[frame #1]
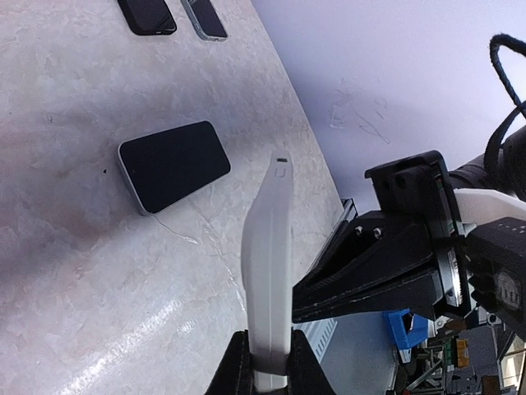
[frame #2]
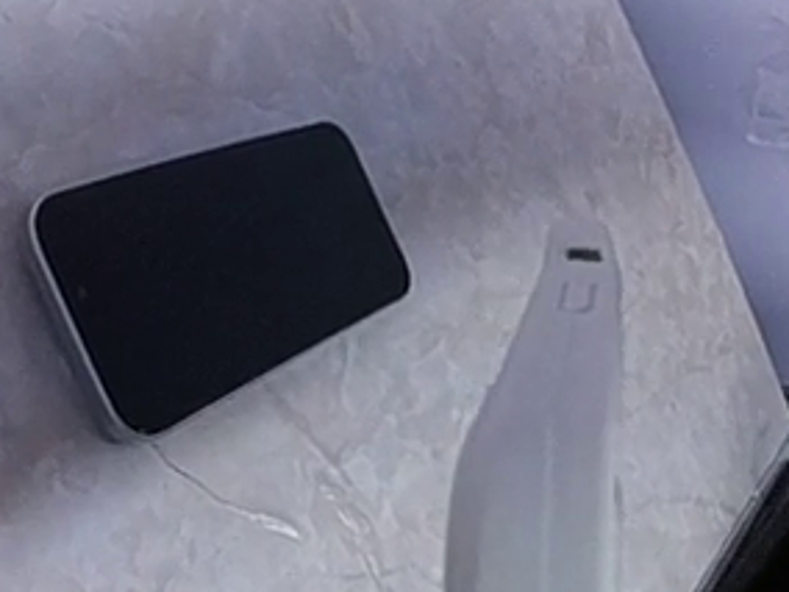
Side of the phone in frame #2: left.
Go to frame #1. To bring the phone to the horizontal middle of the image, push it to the right.
